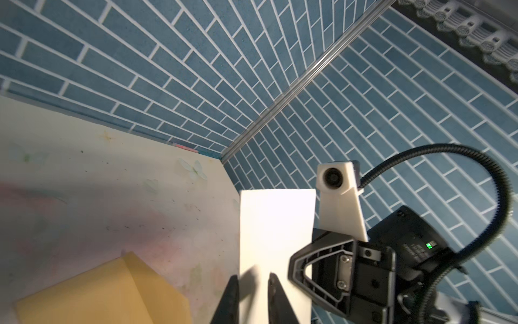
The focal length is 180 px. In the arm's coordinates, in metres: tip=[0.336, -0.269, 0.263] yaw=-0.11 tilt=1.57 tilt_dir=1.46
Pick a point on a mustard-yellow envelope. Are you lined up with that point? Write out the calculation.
Mustard-yellow envelope: pixel (98, 294)
Going straight down, the gripper lands: below the picture
Offset right in the picture ≈ -0.022 m
Offset up in the picture ≈ 0.094 m
Picture right, in the arm's axes = (cos(yaw), sin(yaw)) = (cos(-0.11), sin(-0.11)) = (0.994, -0.110)
Picture up, in the arm's axes = (-sin(yaw), cos(yaw)) = (0.110, 0.994)
Move = offset right × picture right + offset up × picture up = -0.022 × (0.994, -0.110) + 0.094 × (0.110, 0.994) = (-0.012, 0.096) m
Target = tip + move = (0.336, -0.269) + (-0.012, 0.096) = (0.324, -0.173) m
Distance to move = √((-0.012)² + 0.096²) = 0.097 m
Lined up (within 0.02 m)? 0.097 ≥ 0.02, so no
